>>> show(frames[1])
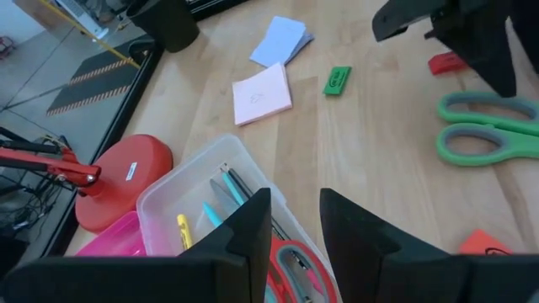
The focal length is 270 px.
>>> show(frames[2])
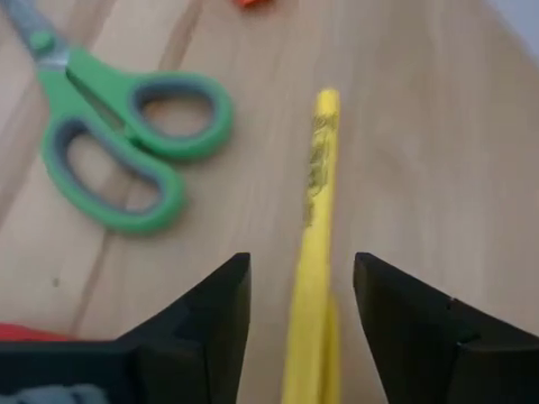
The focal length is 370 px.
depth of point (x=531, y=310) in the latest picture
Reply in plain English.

Estimated at 4.8 in.

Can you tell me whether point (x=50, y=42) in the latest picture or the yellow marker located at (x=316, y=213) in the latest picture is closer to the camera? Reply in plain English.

The yellow marker located at (x=316, y=213) in the latest picture, I think.

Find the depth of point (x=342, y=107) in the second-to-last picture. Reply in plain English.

11.8 in, roughly.

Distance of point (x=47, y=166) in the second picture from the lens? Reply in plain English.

Roughly 5.6 in.

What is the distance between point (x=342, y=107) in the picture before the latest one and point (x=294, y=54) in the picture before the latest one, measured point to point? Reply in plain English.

Approximately 5.1 in.

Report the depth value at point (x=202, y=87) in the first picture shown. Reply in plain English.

The depth is 17.5 in.

